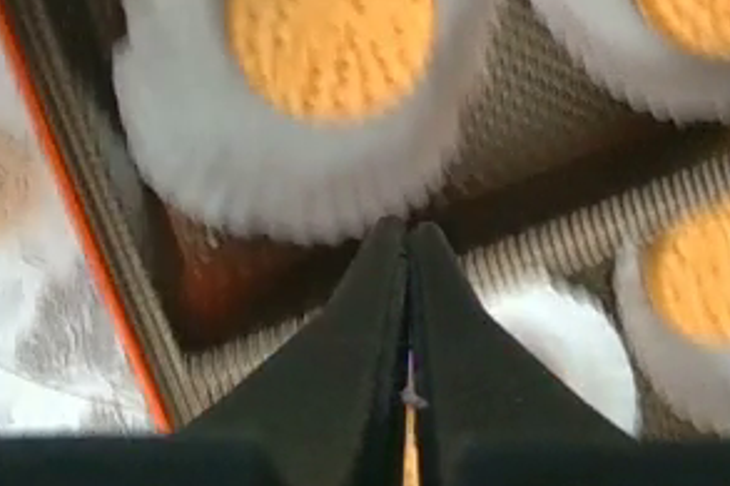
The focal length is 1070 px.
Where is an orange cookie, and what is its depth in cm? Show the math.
Pixel: (327, 18)
Edge pixels: (225, 17), (434, 17)
Apparent span = 434 - 225 = 209 px
True span ~ 4.7 cm
Distance = focal length * true span / apparent span = 1070 * 4.7 / 209 = 24.1 cm
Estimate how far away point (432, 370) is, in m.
0.093
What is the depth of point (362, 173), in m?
0.259
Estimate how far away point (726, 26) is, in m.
0.259
